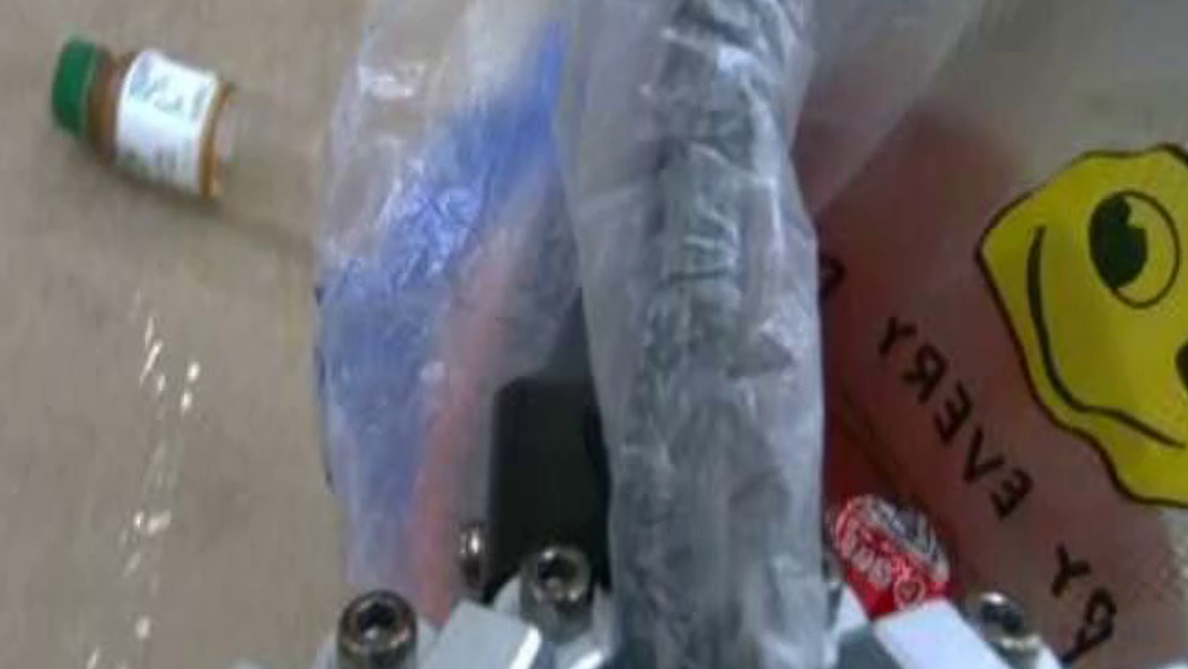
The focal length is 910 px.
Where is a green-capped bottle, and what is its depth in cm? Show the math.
Location: (142, 109)
Endpoints: (53, 84), (231, 144)
Size in the image = √((231 − 53)² + (144 − 84)²) = 188 px
Real size ≈ 9.8 cm
Depth = focal length × real size / size in the image = 910 × 9.8 / 188 = 47.4 cm
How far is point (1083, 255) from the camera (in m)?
0.199
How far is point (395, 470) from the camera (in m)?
0.153
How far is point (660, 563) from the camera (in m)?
0.095
